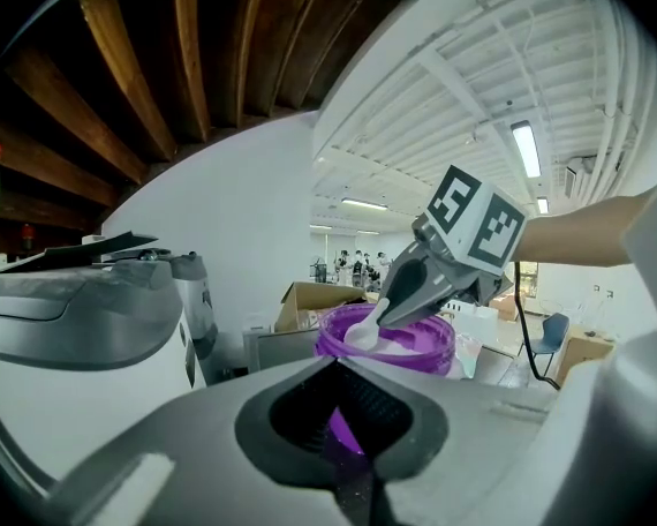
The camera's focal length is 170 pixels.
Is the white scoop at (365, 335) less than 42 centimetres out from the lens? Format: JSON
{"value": true}

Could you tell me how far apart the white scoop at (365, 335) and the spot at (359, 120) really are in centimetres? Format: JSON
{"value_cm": 212.9}

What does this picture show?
A wide-angle view from a gripper shows another gripper, held by a person's arm, with a white scoop at a purple tub in a bright room with a white ceiling.

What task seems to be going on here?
Scooping something from a tub

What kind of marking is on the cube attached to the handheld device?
It has blocky black-and-white square markers on its faces.

